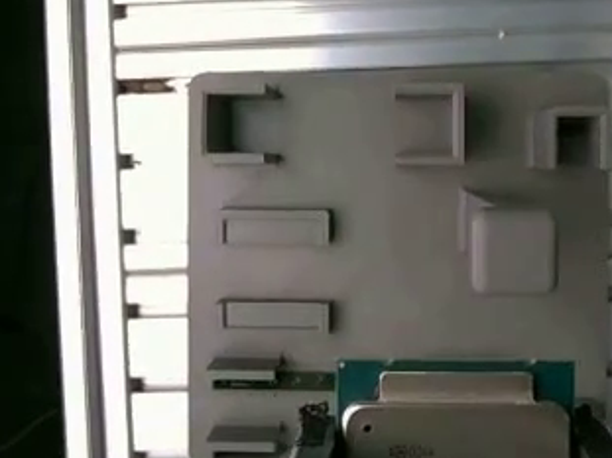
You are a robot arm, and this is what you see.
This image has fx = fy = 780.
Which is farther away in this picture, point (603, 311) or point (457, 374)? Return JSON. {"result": "point (603, 311)"}
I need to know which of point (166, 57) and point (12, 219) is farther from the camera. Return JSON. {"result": "point (12, 219)"}
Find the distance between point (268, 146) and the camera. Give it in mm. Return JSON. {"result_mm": 407}
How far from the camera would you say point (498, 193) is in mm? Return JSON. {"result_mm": 395}
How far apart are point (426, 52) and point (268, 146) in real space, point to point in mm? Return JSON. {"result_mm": 96}
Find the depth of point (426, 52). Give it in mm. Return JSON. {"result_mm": 397}
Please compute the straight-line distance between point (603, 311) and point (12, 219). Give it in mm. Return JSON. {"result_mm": 1093}
